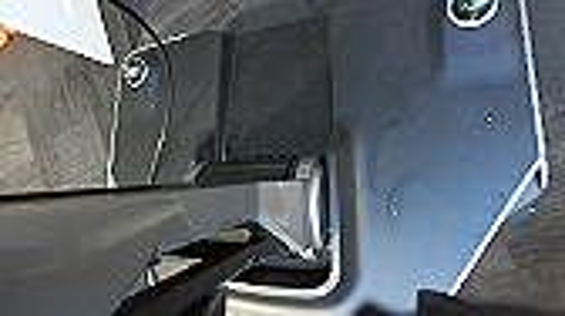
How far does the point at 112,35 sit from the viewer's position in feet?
2.383

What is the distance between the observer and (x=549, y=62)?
0.394 meters

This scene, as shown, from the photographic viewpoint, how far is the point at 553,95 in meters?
0.397
